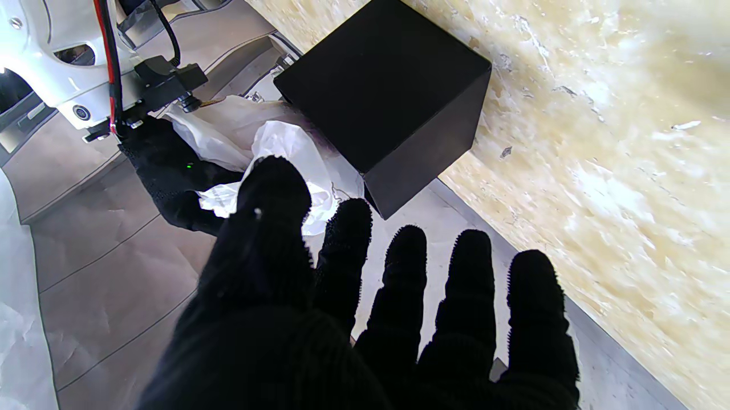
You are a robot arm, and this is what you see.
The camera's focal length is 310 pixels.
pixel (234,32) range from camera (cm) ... 88
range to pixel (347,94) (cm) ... 28
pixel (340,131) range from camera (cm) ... 27
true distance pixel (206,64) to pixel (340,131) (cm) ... 75
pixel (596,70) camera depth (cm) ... 19
